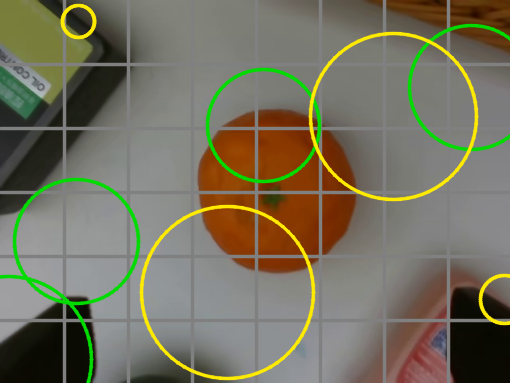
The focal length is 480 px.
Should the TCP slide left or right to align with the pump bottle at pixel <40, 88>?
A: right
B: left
B

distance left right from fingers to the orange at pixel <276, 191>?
Right 5mm.

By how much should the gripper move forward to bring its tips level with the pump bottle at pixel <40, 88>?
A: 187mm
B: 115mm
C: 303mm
B

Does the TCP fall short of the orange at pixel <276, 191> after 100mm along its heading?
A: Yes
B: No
B

